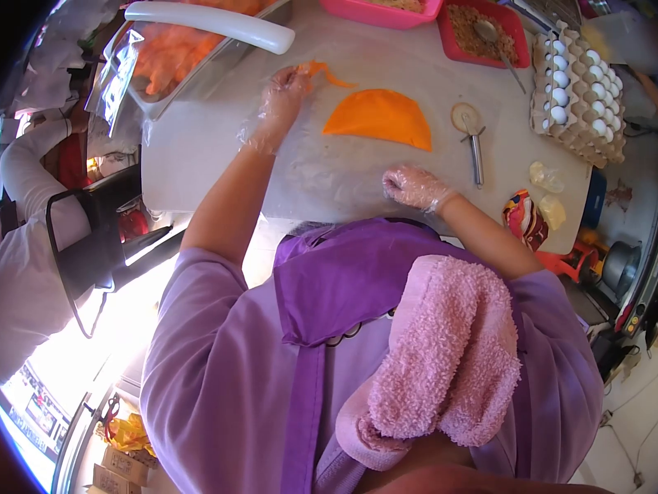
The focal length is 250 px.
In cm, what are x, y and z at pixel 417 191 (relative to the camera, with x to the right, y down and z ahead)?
(14.3, -9.2, 39.0)

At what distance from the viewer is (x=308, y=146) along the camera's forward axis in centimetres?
44.7

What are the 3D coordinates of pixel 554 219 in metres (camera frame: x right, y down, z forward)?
(0.557, -0.075, 0.438)

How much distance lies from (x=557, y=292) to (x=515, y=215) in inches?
12.27

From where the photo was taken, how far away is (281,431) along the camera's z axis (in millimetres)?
127

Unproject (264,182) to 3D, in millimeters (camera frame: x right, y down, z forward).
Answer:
(-96, -94, 354)

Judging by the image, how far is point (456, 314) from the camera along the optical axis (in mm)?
105

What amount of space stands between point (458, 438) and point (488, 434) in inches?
0.68

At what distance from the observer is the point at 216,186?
319 mm

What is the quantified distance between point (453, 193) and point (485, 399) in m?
0.327

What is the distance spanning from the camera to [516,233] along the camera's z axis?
1.556 feet

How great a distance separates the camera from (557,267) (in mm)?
887

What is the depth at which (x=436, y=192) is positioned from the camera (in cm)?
37.5

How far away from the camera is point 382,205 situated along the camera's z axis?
0.486 m

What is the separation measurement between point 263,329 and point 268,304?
3.8cm

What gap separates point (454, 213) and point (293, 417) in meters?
0.353

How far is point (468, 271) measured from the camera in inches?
4.36
